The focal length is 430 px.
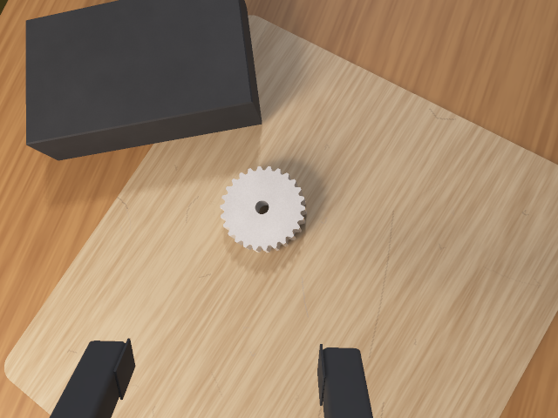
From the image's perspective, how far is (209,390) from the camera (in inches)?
9.46

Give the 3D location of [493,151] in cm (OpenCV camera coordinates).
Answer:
(12.3, -3.3, 24.6)

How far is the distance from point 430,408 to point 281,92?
0.20 metres

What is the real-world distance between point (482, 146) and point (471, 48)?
0.208ft

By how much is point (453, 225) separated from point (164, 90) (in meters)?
0.18

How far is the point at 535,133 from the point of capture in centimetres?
24.6

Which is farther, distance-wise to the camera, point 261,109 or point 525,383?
point 261,109

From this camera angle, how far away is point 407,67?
0.26 m

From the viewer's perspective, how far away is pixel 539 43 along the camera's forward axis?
256 millimetres

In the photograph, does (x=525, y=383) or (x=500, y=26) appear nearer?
(x=525, y=383)

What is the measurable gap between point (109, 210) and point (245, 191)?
0.09m

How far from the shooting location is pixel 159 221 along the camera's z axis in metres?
0.27

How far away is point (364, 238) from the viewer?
0.807ft

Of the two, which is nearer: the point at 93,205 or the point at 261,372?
the point at 261,372

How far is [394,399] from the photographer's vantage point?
0.23 meters

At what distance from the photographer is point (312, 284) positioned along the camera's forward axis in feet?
0.80

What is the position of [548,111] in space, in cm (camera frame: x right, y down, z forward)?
(15.5, -5.6, 24.7)
